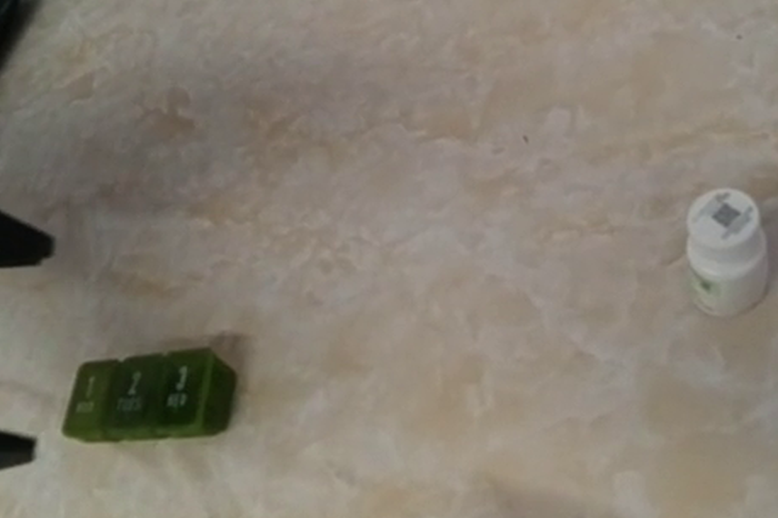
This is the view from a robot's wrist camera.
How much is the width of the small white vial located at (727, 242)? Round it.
The width across the small white vial located at (727, 242) works out to 3 cm.
